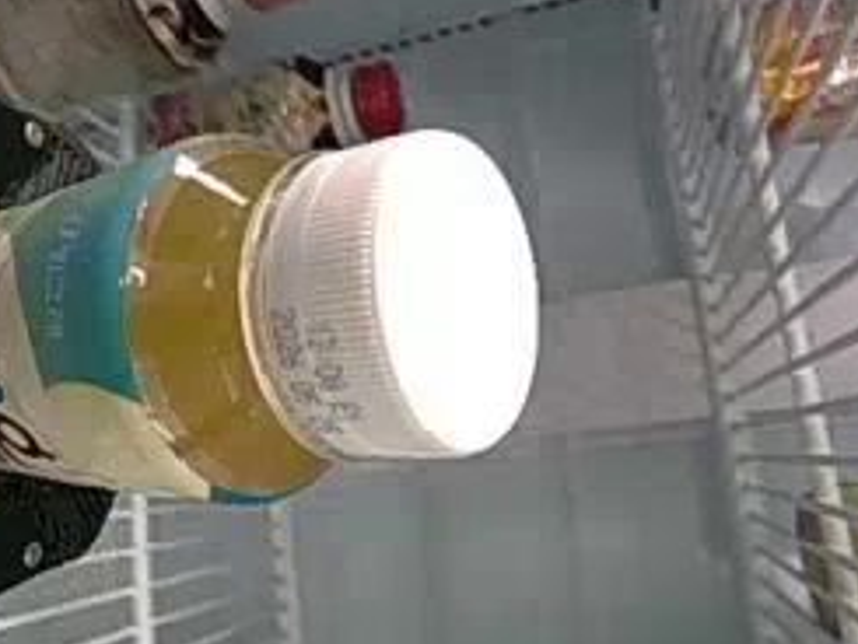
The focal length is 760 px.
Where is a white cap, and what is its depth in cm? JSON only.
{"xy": [390, 288], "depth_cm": 8.2}
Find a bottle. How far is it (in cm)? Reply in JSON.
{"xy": [211, 327], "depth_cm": 9.3}
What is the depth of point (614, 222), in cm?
49.1
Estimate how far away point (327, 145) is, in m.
0.37
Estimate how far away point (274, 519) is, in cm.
50.8
